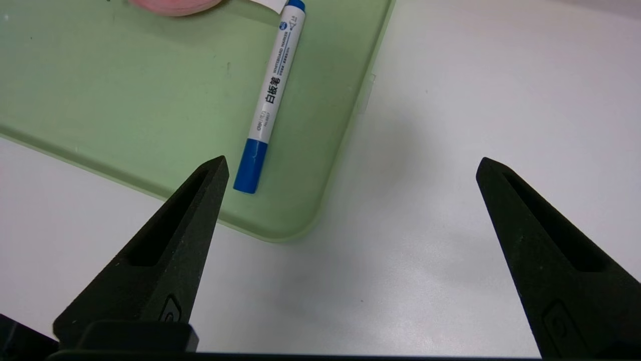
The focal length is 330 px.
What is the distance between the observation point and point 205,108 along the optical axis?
0.254 metres

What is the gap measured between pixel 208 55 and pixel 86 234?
0.579 ft

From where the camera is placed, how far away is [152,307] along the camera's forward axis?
0.211 ft

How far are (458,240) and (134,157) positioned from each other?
10.08 inches

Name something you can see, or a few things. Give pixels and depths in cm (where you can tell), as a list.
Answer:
- blue cap [251,166]: 23.4 cm
- pink plush peach [173,5]
- green tray [125,101]: 26.4 cm

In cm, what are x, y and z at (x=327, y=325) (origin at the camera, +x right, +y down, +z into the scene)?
(0.3, 10.3, 23.4)

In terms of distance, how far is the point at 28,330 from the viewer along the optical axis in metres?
0.287

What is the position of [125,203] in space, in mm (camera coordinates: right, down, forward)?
(-159, 17, 261)

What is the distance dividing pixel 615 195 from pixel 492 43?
132 mm

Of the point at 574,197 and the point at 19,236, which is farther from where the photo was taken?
the point at 19,236

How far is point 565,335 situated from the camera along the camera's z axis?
7.2cm

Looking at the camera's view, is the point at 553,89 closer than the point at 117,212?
Yes

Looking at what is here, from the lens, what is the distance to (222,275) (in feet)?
0.809

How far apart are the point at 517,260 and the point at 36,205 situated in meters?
0.348

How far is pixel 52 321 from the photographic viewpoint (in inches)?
10.40

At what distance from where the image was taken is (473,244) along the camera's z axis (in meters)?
0.225

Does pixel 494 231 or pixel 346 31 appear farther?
pixel 346 31

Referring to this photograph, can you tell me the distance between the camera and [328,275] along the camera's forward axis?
23.6 cm
